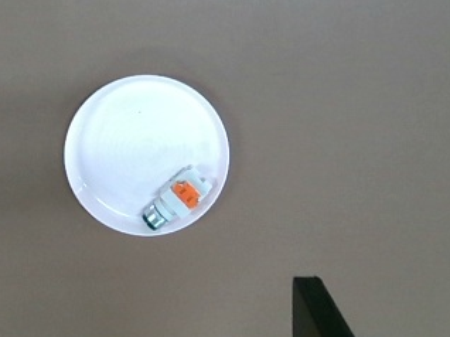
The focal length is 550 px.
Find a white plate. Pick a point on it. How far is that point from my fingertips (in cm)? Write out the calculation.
Where the fingertips would meet: pixel (131, 286), depth ≈ 16.4 cm
White plate: pixel (143, 128), depth ≈ 62.1 cm
Forward = object depth - fingertip depth = 62.1 - 16.4 = 45.7 cm
Right of the fingertips ≈ -1.6 cm
Down from the fingertips ≈ -1.3 cm
Total distance = √(forward² + right² + down²) = √(45.7² + (-1.6)² + (-1.3)²) = 45.7 cm
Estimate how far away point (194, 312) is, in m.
0.66
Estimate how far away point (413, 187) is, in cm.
63.7
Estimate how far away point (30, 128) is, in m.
0.63
